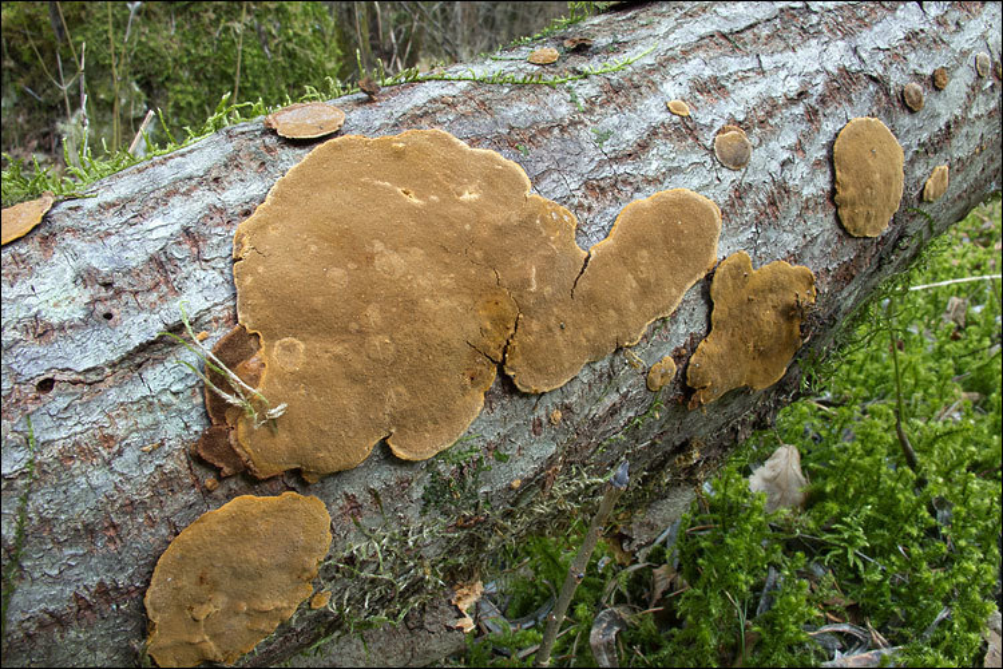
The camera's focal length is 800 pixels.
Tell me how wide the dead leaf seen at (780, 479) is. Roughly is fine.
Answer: 1 inch.
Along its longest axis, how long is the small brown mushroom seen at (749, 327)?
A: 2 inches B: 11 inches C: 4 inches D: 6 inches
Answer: A
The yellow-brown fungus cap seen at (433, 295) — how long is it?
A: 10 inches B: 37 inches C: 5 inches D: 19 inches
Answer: C
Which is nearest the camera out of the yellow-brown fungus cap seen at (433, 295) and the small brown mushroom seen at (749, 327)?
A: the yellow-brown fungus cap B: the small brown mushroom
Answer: A
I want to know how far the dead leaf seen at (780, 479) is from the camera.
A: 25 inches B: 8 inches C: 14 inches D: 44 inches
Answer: C
